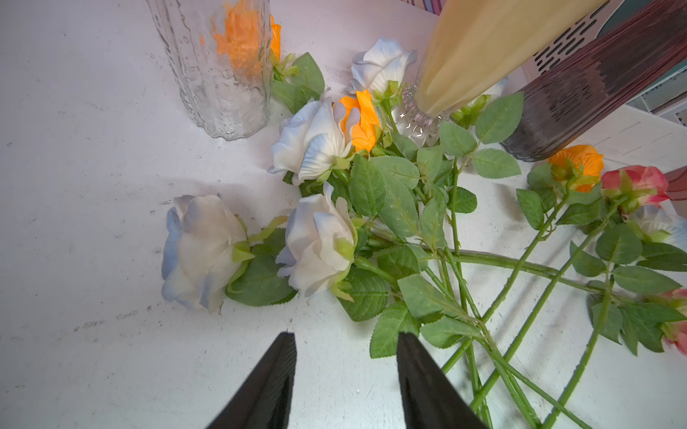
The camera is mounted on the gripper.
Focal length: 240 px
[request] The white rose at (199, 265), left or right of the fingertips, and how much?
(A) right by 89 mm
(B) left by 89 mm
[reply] B
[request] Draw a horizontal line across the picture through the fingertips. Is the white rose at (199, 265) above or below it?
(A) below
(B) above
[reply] B
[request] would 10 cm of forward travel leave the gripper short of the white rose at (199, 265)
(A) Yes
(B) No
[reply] B
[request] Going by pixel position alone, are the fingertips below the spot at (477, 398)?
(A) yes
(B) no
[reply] B
